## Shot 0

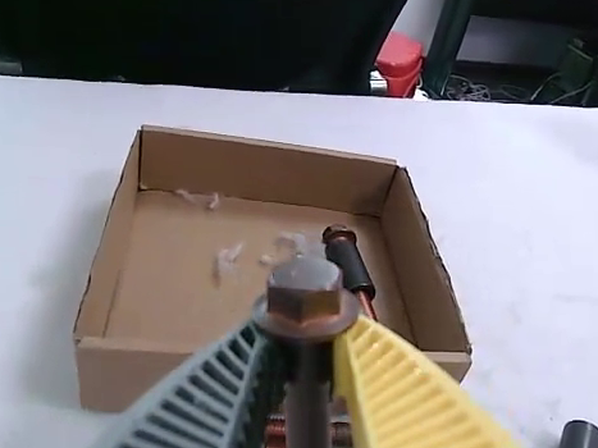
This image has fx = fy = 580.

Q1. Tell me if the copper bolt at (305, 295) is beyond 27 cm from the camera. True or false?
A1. false

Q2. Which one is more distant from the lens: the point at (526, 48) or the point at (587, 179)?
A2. the point at (526, 48)

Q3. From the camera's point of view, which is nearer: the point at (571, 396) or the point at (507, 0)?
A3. the point at (571, 396)

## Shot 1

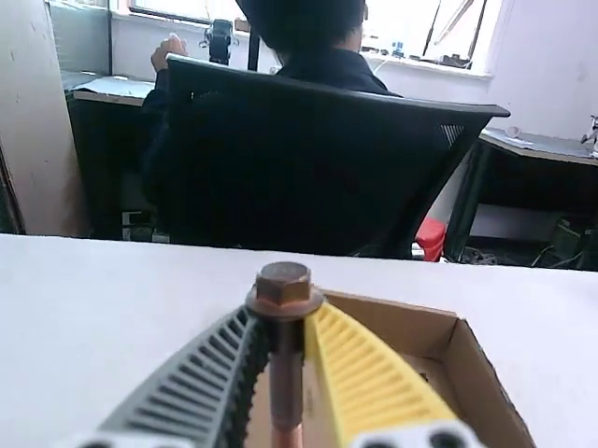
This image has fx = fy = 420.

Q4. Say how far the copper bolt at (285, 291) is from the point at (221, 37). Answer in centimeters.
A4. 99.0 cm

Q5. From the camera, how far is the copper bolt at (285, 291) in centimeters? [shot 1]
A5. 11.1 cm

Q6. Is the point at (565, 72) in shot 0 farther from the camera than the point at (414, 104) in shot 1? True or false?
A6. true

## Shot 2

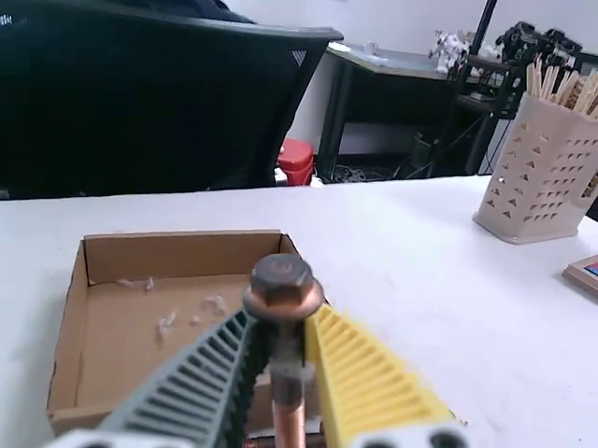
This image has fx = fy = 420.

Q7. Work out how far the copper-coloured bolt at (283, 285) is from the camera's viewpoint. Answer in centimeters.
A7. 10.3 cm

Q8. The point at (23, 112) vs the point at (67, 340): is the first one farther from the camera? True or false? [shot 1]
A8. true

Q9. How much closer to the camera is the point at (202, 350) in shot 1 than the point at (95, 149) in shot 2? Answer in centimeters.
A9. 45.5 cm

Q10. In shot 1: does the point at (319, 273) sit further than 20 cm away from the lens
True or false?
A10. true

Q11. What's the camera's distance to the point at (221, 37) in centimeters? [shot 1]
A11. 97.6 cm

